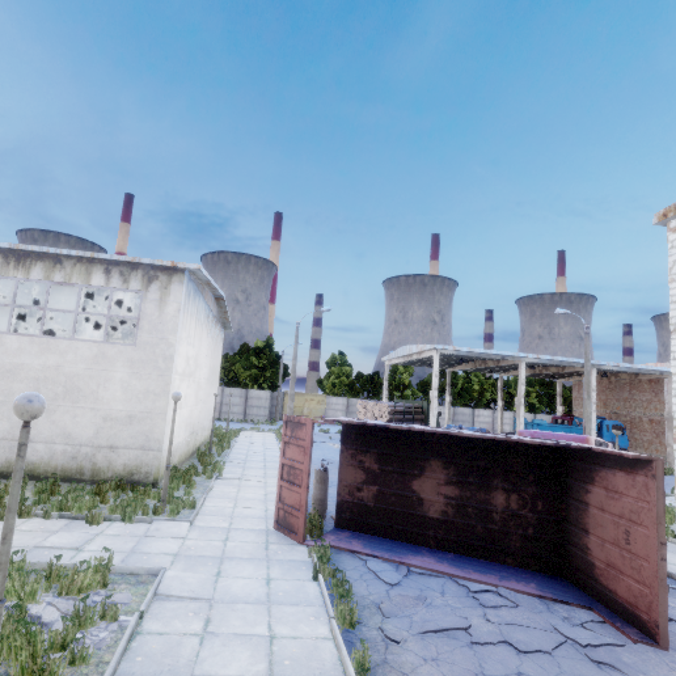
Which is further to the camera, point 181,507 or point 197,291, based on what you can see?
point 197,291

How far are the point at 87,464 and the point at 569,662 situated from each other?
14280 millimetres

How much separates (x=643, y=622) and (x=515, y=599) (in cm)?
201

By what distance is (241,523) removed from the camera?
11545 millimetres

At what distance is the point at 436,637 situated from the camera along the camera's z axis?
6.94 m

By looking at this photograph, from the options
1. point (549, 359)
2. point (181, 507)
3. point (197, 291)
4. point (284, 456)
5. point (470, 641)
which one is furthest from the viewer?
point (549, 359)

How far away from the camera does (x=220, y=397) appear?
46.7 metres

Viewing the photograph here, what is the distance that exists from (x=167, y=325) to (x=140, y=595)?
981 cm

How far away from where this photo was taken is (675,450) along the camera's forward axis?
15.0m

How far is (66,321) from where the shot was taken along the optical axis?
2922 cm

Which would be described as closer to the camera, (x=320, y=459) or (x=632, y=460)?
(x=632, y=460)

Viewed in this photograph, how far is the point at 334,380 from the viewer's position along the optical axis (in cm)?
6787

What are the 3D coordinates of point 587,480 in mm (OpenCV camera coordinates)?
(5265, 3042, 9350)

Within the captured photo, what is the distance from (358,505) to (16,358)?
41.7 ft

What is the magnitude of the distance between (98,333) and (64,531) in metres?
23.4

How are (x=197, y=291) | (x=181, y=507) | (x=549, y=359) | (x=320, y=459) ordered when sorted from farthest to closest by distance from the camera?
1. (x=549, y=359)
2. (x=320, y=459)
3. (x=197, y=291)
4. (x=181, y=507)

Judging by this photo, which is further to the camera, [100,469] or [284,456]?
[100,469]

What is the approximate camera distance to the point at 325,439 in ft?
119

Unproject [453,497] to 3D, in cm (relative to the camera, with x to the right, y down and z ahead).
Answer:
(288, 403, 1082)

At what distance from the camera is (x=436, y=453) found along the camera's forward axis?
11116 mm

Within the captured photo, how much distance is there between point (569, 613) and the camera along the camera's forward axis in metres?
8.32

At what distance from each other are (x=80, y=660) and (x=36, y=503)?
7.83 m

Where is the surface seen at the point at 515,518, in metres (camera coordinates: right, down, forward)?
(4.17, 4.30, 10.32)
